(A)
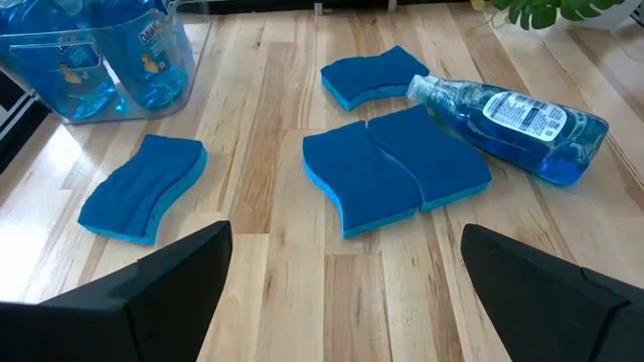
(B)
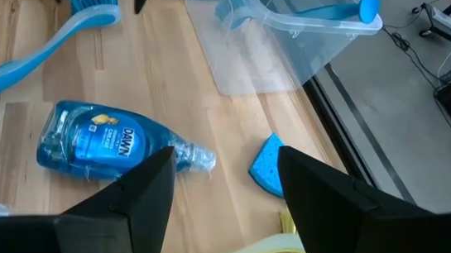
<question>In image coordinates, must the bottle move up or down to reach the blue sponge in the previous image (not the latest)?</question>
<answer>down</answer>
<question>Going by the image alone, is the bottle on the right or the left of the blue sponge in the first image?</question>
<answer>right</answer>
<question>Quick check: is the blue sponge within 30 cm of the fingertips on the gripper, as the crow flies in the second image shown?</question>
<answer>yes</answer>
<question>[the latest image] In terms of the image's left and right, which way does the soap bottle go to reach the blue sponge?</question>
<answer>right</answer>
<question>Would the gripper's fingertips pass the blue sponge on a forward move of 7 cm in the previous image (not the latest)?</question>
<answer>no</answer>
